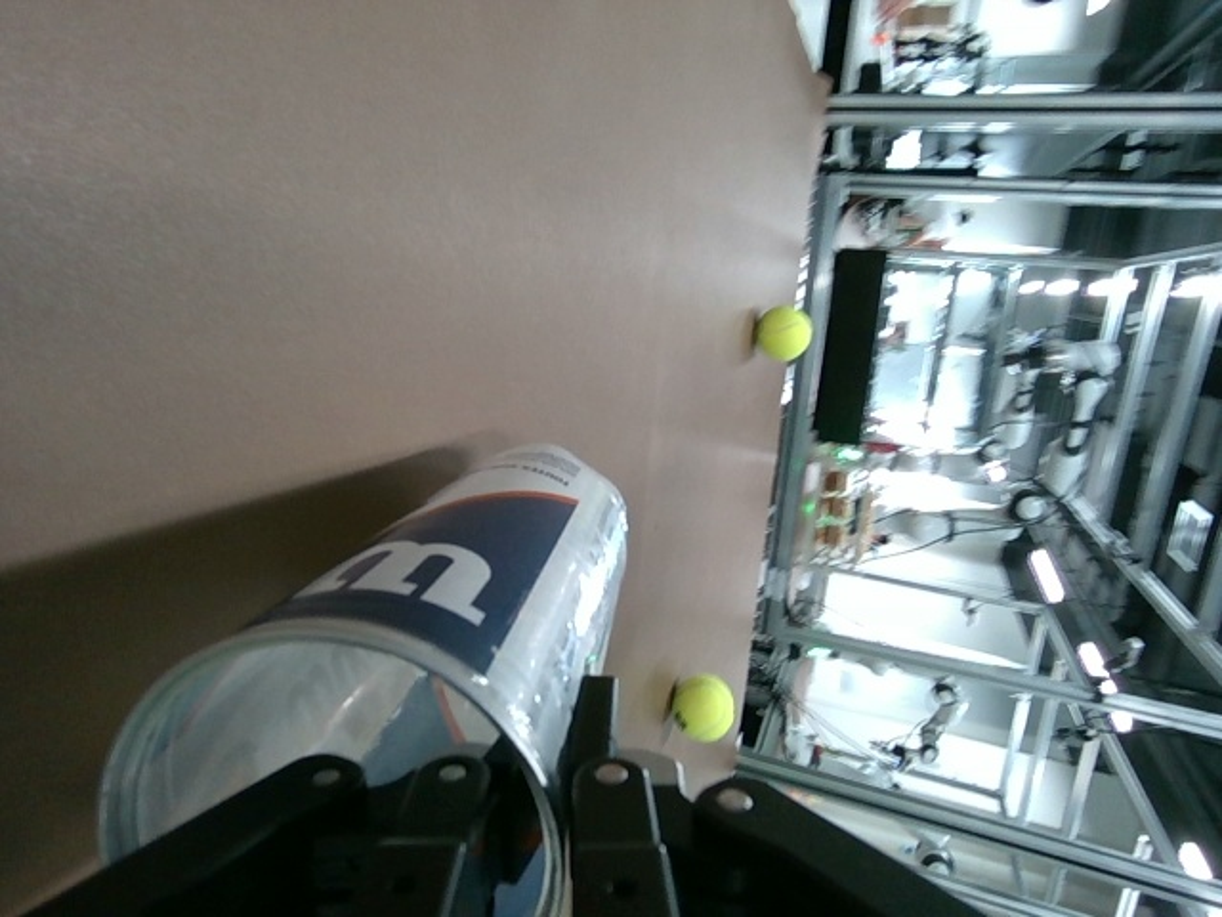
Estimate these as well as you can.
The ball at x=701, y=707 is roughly 0.07 metres across.
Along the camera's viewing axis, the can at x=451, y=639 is 0.13 metres out.
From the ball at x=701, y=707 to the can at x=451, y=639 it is 0.67 metres.
